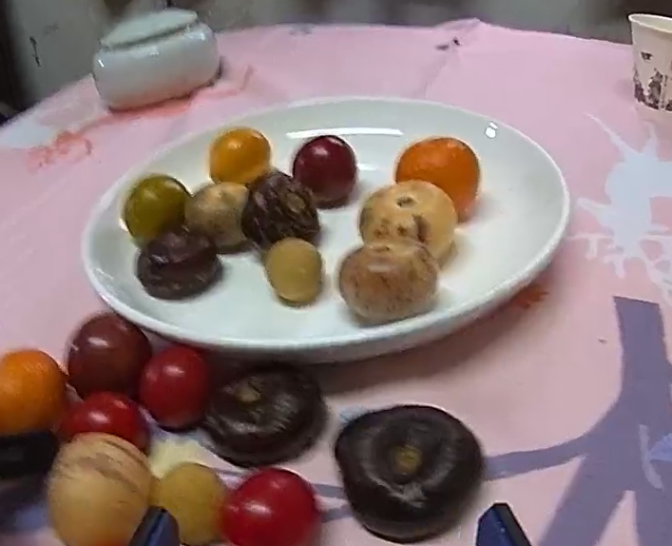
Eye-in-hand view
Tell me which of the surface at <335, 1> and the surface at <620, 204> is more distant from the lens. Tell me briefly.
the surface at <335, 1>
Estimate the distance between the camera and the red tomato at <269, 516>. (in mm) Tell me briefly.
Depth: 162 millimeters.
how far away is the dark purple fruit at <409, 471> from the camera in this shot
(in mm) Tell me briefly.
About 171 millimeters from the camera.
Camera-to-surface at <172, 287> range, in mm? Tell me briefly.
Roughly 272 millimeters from the viewpoint.
